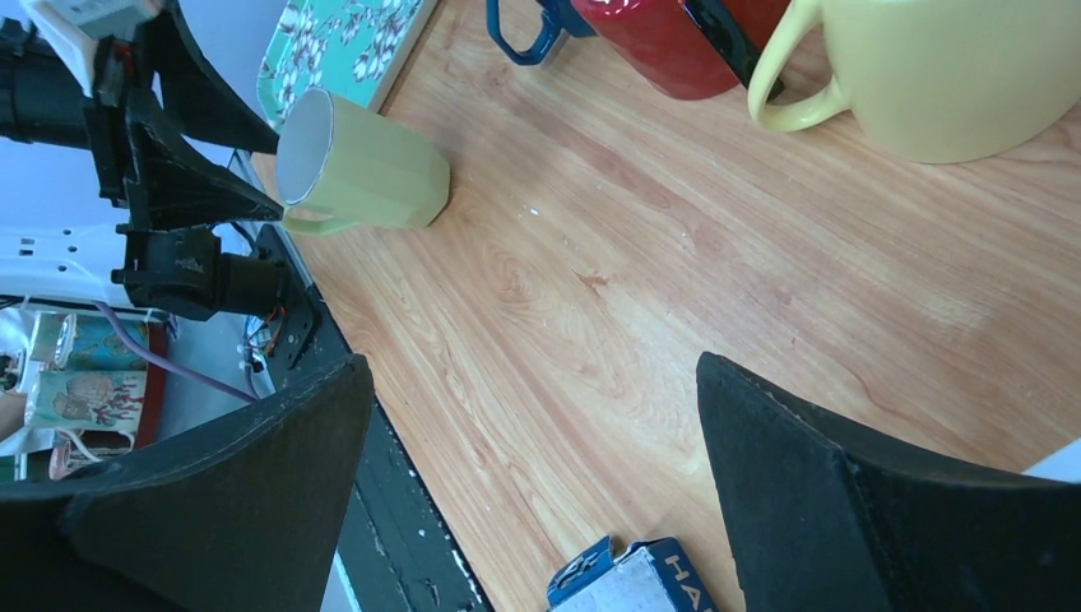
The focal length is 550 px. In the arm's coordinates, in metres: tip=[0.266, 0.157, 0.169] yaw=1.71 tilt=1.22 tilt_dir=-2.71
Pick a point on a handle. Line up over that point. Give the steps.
Handle: at (789, 117)
Where the gripper would land: (728, 399)
Error right in the image ≈ 0.050 m
Error up in the image ≈ 0.124 m
Image right, in the arm's axes = (cos(yaw), sin(yaw)) = (cos(1.71), sin(1.71)) = (-0.139, 0.990)
Image up, in the arm's axes = (-sin(yaw), cos(yaw)) = (-0.990, -0.139)
Move = error right × image right + error up × image up = 0.050 × (-0.139, 0.990) + 0.124 × (-0.990, -0.139) = (-0.130, 0.032) m
Goal = tip + move = (0.266, 0.157) + (-0.130, 0.032) = (0.136, 0.189) m
Distance to move = √((-0.130)² + 0.032²) = 0.134 m
Lined up before the move (within 0.02 m)? 0.134 ≥ 0.02, so no
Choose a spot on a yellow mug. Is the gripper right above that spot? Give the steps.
Yellow mug: at (955, 82)
Where the gripper would land: (728, 399)
Error right in the image ≈ 0.108 m
Error up in the image ≈ 0.090 m
Image right, in the arm's axes = (cos(yaw), sin(yaw)) = (cos(1.71), sin(1.71)) = (-0.139, 0.990)
Image up, in the arm's axes = (-sin(yaw), cos(yaw)) = (-0.990, -0.139)
Move = error right × image right + error up × image up = 0.108 × (-0.139, 0.990) + 0.090 × (-0.990, -0.139) = (-0.104, 0.094) m
Goal = tip + move = (0.266, 0.157) + (-0.104, 0.094) = (0.162, 0.251) m
Distance to move = √((-0.104)² + 0.094²) = 0.140 m
Lined up (within 0.02 m)? 0.140 ≥ 0.02, so no
